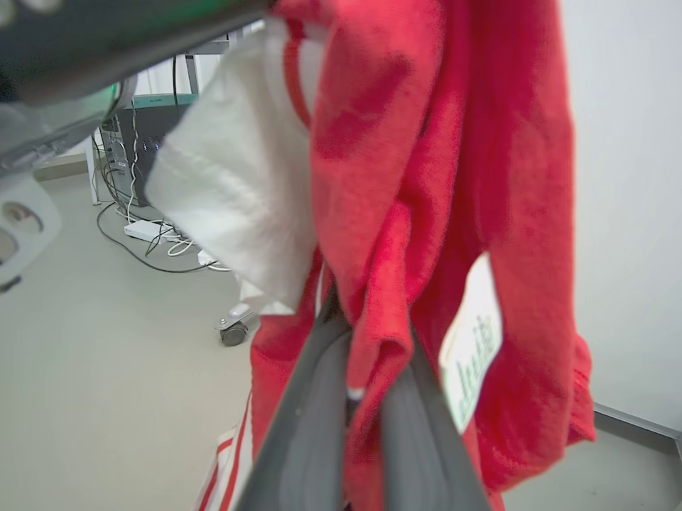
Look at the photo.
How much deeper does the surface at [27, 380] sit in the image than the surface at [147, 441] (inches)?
5.3
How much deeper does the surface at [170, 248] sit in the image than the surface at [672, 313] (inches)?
34.8
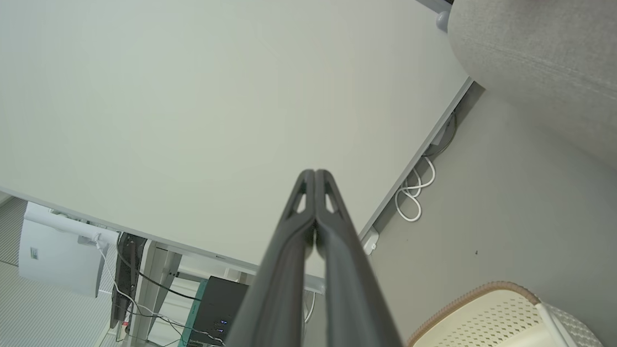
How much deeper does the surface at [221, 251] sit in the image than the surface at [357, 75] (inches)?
12.1
